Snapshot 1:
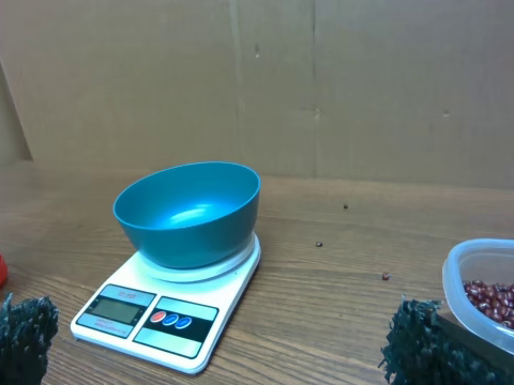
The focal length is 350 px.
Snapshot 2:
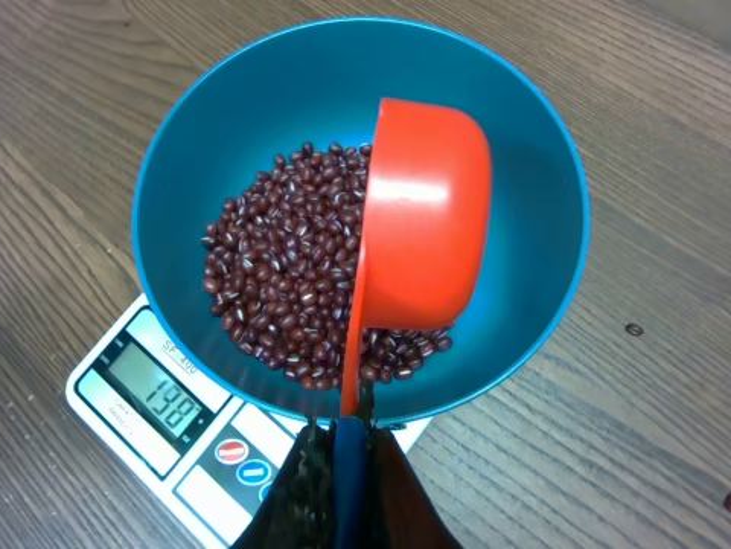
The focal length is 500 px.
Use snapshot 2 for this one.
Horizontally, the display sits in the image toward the left.
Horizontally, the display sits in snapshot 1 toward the left.
